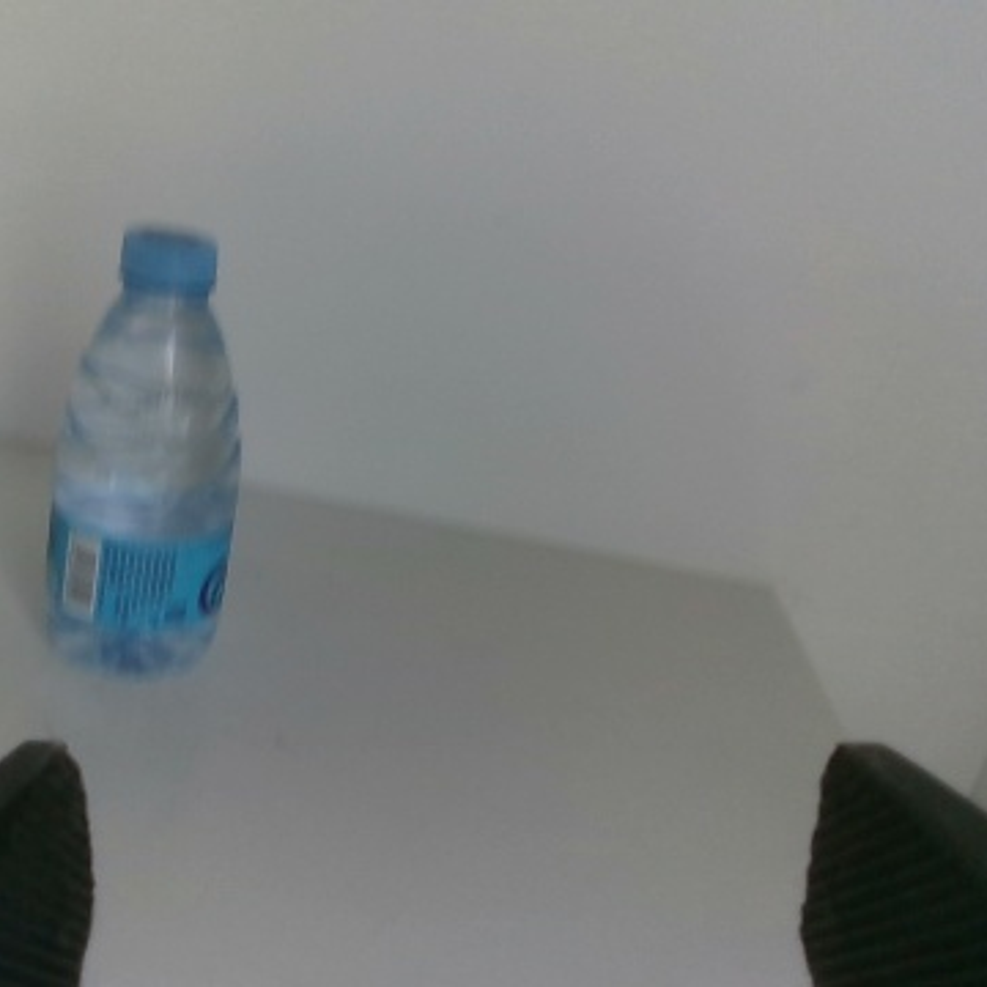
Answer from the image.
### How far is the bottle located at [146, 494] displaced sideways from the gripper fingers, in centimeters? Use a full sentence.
The side offset from the fingertips to the bottle located at [146, 494] works out to 9.2 cm left.

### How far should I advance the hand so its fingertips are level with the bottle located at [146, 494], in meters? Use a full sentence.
Moving straight along its axis, the tool tip reaches the level of the bottle located at [146, 494] after 0.307 m.

